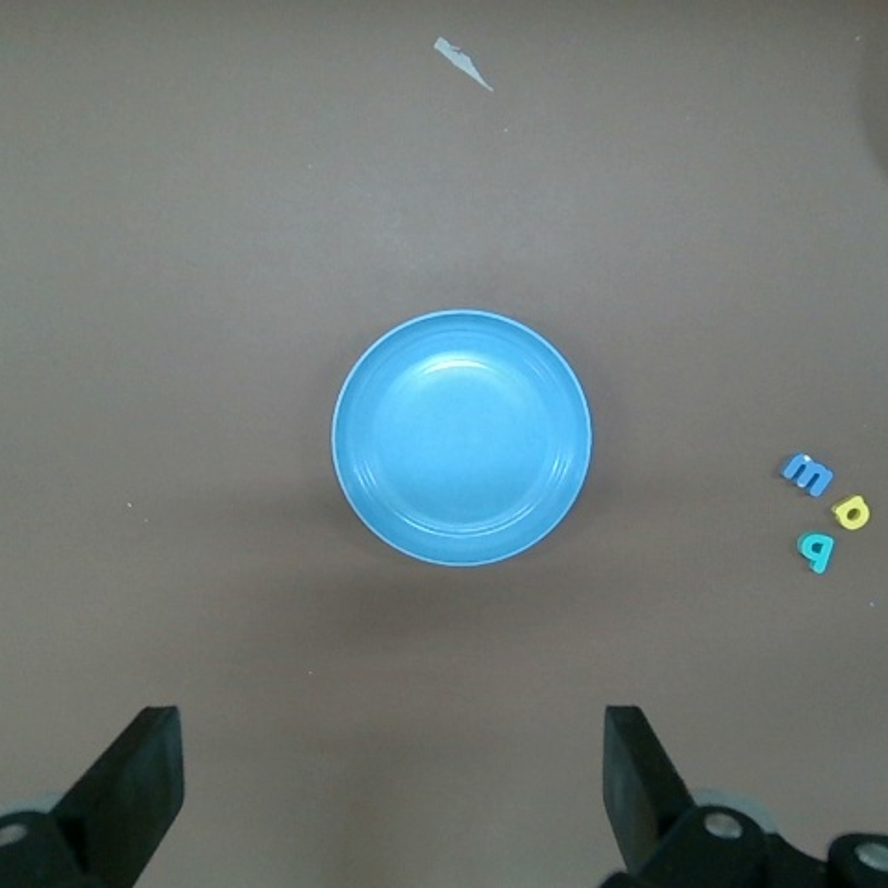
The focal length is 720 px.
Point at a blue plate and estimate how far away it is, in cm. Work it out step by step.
Location: (461, 424)
Edge pixels: (333, 438), (591, 438)
Apparent size = 591 - 333 = 258 px
True size: about 19.6 cm
Distance from the camera = focal length * true size / apparent size = 720 * 19.6 / 258 = 54.7 cm
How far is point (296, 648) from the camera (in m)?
0.595
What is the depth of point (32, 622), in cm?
59.0
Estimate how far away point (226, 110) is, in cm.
53.2
